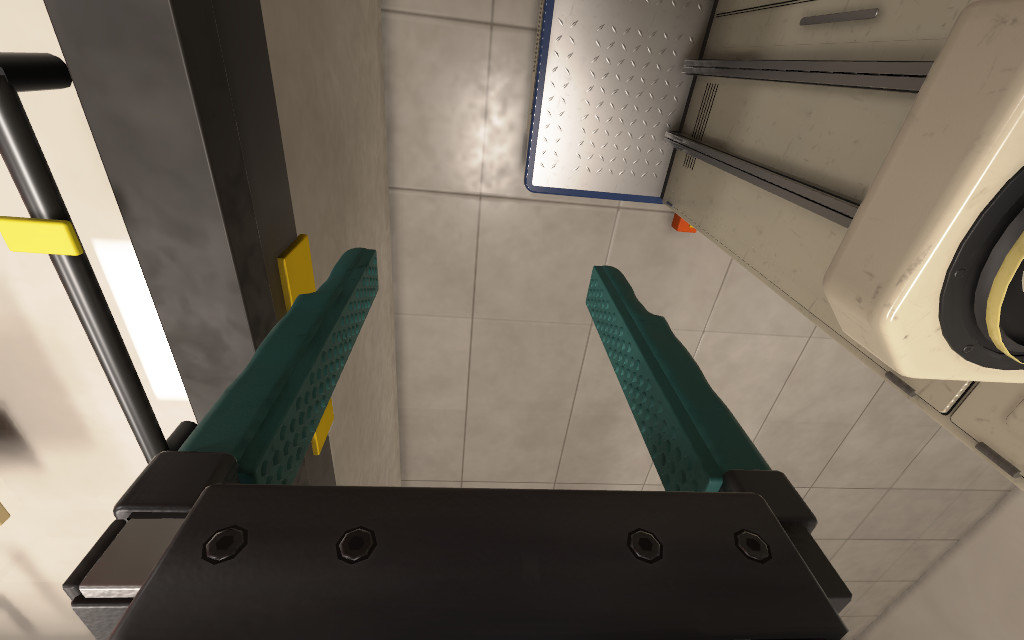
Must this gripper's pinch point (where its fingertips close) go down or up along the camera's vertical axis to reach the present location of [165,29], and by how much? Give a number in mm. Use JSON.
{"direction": "up", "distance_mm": 129}

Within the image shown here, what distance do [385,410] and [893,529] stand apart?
103.26 inches

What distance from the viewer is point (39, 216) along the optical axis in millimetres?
242

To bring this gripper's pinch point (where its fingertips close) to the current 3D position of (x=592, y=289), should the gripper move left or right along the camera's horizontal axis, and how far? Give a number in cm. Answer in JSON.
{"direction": "right", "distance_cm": 4.1}

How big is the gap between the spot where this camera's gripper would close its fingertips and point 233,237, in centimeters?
20.5

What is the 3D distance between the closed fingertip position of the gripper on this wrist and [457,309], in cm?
124.0

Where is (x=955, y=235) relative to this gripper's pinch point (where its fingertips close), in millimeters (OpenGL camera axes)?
(205, 21, -24)

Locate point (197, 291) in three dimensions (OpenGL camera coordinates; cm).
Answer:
(-21.1, 1.9, -29.0)

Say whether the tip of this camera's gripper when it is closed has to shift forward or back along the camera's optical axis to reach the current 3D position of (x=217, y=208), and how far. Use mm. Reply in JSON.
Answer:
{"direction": "forward", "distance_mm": 96}

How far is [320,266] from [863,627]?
3903mm

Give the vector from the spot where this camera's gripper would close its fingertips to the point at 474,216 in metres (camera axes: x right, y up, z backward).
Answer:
(-0.097, 0.280, -1.075)

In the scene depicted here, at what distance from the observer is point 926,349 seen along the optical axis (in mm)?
224

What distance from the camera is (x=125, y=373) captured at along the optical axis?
30.3cm

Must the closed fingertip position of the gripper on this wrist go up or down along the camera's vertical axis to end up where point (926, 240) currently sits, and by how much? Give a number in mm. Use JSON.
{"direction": "up", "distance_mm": 19}

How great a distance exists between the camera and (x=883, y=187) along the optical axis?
217 mm

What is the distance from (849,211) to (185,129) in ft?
2.03

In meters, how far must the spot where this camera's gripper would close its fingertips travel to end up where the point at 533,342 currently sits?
1.32

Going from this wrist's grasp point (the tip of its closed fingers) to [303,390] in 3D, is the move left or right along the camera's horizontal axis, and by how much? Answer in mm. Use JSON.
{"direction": "left", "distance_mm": 35}

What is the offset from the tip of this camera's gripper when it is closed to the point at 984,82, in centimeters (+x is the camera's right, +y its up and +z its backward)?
(20.2, 8.0, -0.9)

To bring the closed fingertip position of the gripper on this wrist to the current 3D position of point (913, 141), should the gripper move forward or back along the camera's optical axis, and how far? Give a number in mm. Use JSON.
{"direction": "forward", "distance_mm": 37}
